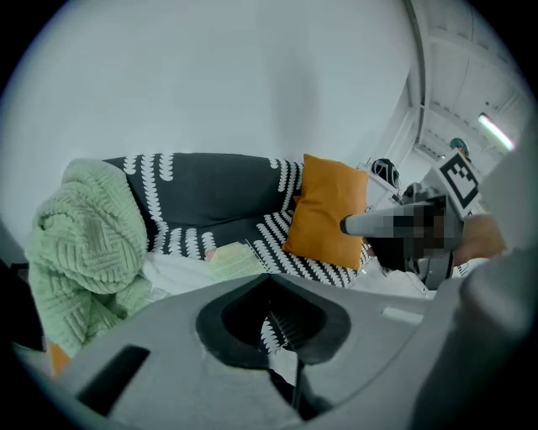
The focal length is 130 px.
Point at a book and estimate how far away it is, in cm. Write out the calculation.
Pixel: (231, 260)
Edge pixels: (208, 266), (257, 256)
Size in pixels = √((257 - 208)² + (266 - 256)²) = 50 px
Actual size ≈ 17.0 cm
Distance from the camera = focal length × actual size / size in pixels = 130 × 17.0 / 50 = 44.2 cm
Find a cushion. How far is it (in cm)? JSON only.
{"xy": [324, 215], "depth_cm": 52.8}
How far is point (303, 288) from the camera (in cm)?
7.9
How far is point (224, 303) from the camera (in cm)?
6.3
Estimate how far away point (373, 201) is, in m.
1.16
